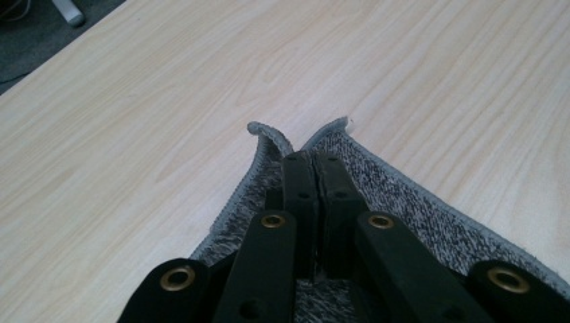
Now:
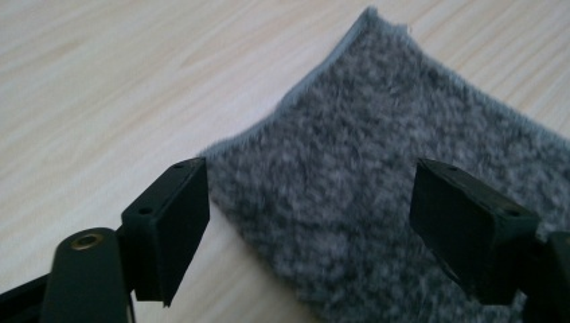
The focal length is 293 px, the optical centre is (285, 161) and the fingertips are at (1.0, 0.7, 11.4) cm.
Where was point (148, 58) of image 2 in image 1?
[129, 177]
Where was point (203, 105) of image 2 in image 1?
[177, 217]
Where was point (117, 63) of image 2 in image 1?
[104, 186]
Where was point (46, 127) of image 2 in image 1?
[51, 253]
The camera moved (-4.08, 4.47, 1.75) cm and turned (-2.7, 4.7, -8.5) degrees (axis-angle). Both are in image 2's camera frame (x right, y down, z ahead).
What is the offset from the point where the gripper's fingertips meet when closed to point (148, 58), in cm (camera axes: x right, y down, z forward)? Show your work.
Match in image 1: (129, 177)
Lens distortion: small
Corrected for the turn = (129, 177) rotated by (2.7, -4.7, 8.5) degrees = (97, 137)
Parallax in y = 137 − 58 = 79 px
Pixels from centre = 137 − 161 = -24 px
Depth = (focal length × move down − pixels from centre × move ahead) ÷ parallax = (293 × 4.47 − (-24) × 1.75) ÷ 79 = (1309.71 − (-42)) ÷ 79 = 1351.71 ÷ 79 = 17.1 cm
Right of the camera = (x − centre x) × depth ÷ focal length = (148 − 285) × 17.1 ÷ 293 = -8.0 cm
Down from the camera = (y − centre y) × depth ÷ focal length = (58 − 161) × 17.1 ÷ 293 = -6.0 cm
Offset = (right, down, depth) − fingertips = (-8.0, -6.0, 17.1) − (1.0, 0.7, 11.4) = (-9.0, -6.7, 5.7) cm
Is that point where the fingertips would close? no
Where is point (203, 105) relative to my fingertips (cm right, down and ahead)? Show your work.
Match in image 1: (177, 217)
Lens distortion: small
Corrected for the turn = (177, 217) rotated by (2.7, -4.7, 8.5) degrees = (143, 186)
Parallax in y = 186 − 105 = 81 px
Pixels from centre = 186 − 161 = 25 px
Depth = (focal length × move down − pixels from centre × move ahead) ÷ parallax = (293 × 4.47 − 25 × 1.75) ÷ 81 = (1309.71 − 43.75) ÷ 81 = 1265.96 ÷ 81 = 15.6 cm
Right of the camera = (x − centre x) × depth ÷ focal length = (203 − 285) × 15.6 ÷ 293 = -4.4 cm
Down from the camera = (y − centre y) × depth ÷ focal length = (105 − 161) × 15.6 ÷ 293 = -3.0 cm
Offset = (right, down, depth) − fingertips = (-4.4, -3.0, 15.6) − (1.0, 0.7, 11.4) = (-5.4, -3.7, 4.2) cm
Is that point where the fingertips would close? no
